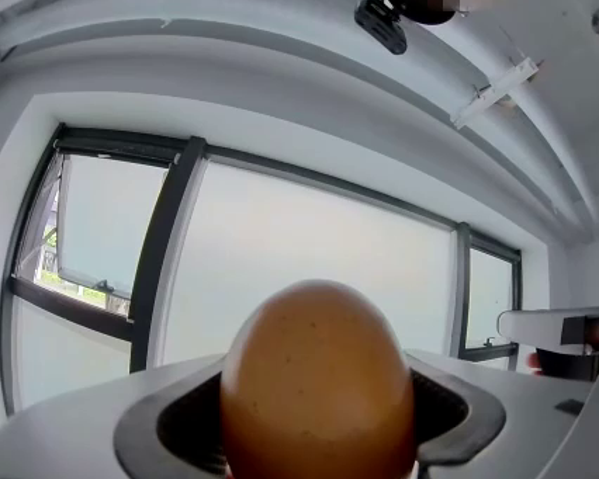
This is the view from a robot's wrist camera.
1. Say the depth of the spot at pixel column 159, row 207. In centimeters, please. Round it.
The spot at pixel column 159, row 207 sits about 81 cm away.
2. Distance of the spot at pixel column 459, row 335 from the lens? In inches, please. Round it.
It's 41 in away.
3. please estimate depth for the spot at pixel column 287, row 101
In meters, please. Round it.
It's 0.74 m away.
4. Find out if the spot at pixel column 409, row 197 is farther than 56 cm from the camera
yes
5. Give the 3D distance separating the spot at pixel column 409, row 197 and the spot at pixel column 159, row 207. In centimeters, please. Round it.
Somewhere around 122 cm.
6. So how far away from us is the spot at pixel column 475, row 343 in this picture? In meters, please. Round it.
It's 1.11 m away.
